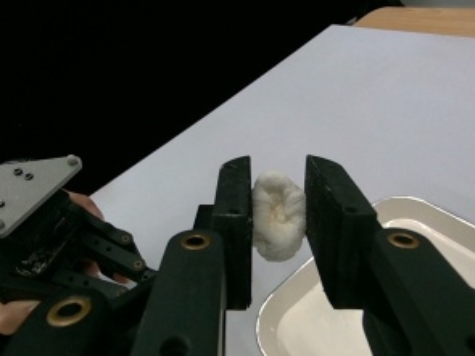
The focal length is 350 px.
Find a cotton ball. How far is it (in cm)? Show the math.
Location: (279, 198)
Endpoints: (279, 173), (279, 260)
Size in the image = 260 - 173 = 87 px
True size ≈ 2.3 cm
Depth = focal length · true size / size in the image = 350 · 2.3 / 87 = 9.3 cm
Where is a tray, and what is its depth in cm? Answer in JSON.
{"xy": [303, 327], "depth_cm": 23.3}
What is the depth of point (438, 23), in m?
0.49
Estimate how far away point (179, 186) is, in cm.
43.0
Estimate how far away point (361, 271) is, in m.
0.07
